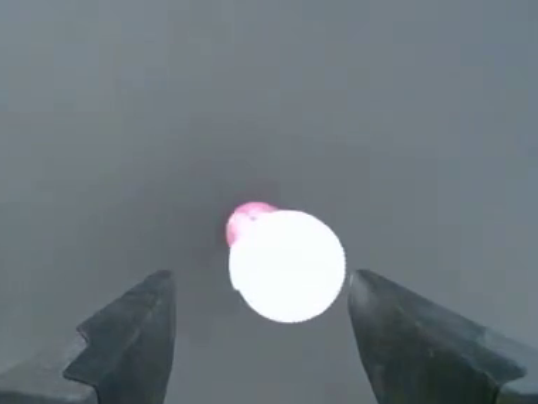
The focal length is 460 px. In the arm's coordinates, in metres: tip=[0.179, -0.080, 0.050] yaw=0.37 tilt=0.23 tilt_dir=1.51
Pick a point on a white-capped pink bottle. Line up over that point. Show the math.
White-capped pink bottle: pixel (285, 264)
Going straight down, the gripper lands at: (257, 291)
Offset right in the picture: about 0.004 m
Offset up in the picture: about 0.009 m
Picture right, in the arm's axes = (cos(yaw), sin(yaw)) = (cos(0.37), sin(0.37)) = (0.932, 0.362)
Picture up, in the arm's axes = (-sin(yaw), cos(yaw)) = (-0.362, 0.932)
Move = offset right * picture right + offset up * picture up = 0.004 * (0.932, 0.362) + 0.009 * (-0.362, 0.932) = (0.000, 0.010) m
New position = tip + move = (0.179, -0.080) + (0.000, 0.010) = (0.179, -0.070) m
Length of the move = sqrt(0.000^2 + 0.010^2) = 0.010 m
Lined up before the move (within 0.02 m)? 0.010 < 0.02, so yes
